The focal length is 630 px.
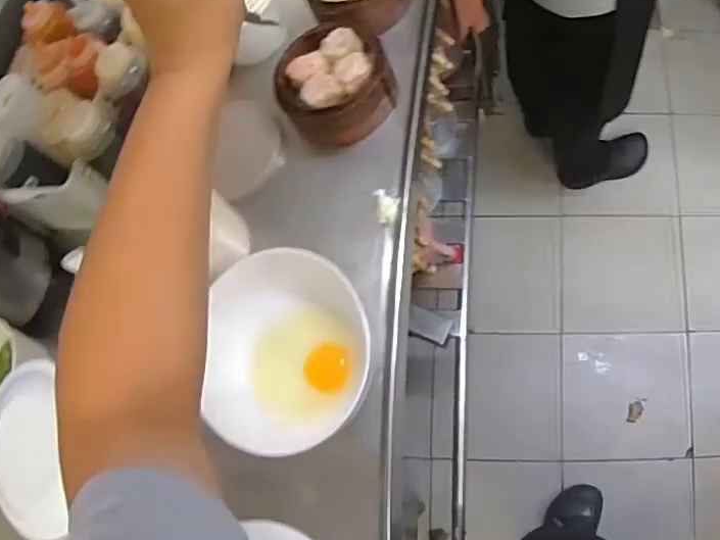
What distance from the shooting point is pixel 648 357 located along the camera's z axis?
53.74 inches

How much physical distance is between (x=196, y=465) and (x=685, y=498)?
127.1 cm

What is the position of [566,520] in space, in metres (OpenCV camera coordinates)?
(0.441, 0.585, 1.316)

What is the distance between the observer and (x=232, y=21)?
1.111 feet

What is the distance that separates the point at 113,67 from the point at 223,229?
21.9cm

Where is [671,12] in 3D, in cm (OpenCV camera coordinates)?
(92.0, -80.9, 165.3)

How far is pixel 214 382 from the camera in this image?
1.994 ft

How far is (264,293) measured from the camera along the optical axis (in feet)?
2.018

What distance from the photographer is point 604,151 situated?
4.587ft

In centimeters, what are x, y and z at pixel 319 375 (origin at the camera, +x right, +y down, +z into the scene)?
(-4.3, 10.3, 62.4)

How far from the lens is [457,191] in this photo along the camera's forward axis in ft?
4.323

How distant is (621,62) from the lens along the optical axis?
40.81 inches

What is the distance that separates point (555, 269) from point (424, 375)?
41.7 cm

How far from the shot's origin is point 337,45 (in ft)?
2.219

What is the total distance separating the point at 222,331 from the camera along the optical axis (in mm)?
609

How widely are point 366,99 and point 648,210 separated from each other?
3.571ft
